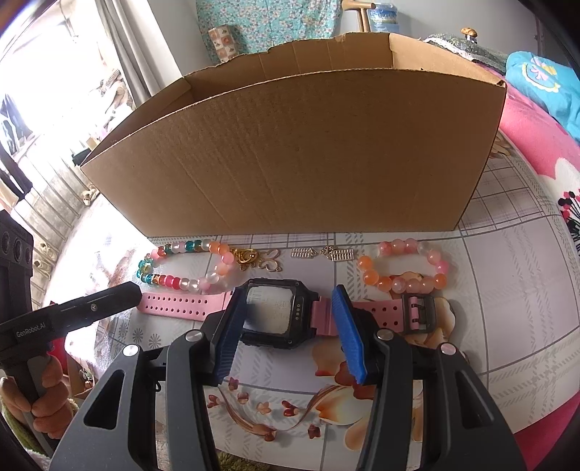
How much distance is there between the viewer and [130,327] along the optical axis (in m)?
0.158

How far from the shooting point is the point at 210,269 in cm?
17.3

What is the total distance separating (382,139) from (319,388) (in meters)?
0.136

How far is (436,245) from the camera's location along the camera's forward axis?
0.436 feet

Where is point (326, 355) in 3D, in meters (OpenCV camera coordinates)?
(0.023, 0.068, 0.116)

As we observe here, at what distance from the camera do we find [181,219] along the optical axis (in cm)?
17.5

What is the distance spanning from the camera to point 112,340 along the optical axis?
152 millimetres

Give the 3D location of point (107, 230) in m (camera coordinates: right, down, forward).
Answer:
(-0.272, -0.014, 0.256)

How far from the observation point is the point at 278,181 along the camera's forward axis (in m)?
0.127

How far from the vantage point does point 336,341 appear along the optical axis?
11.9 centimetres

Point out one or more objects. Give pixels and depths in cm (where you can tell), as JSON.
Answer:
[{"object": "pink-strapped watch", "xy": [276, 312], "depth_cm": 12.3}, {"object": "tall cardboard box", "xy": [297, 156], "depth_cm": 10.9}, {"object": "orange-pink bead bracelet", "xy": [402, 268]}]

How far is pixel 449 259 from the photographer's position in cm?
12.4

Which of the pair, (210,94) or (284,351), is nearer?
(284,351)

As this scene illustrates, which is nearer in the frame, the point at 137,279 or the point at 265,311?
the point at 265,311

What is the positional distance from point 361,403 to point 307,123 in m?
0.147

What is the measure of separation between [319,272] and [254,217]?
60 millimetres

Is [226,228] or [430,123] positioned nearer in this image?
[430,123]

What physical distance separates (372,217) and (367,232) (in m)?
0.016
